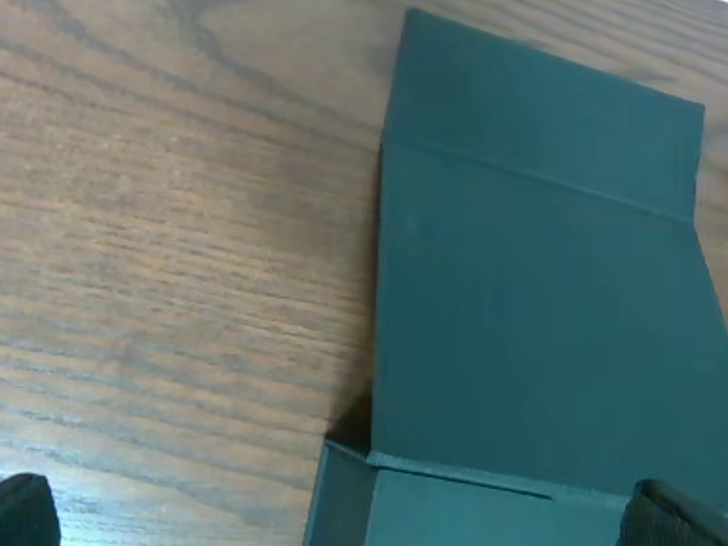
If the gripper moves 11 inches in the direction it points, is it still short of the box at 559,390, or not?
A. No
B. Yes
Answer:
A
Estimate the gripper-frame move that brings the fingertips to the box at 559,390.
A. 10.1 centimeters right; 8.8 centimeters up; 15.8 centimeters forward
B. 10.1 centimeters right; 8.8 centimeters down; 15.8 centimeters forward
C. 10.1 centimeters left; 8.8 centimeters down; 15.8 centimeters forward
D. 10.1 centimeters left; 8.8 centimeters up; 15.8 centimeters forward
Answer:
B
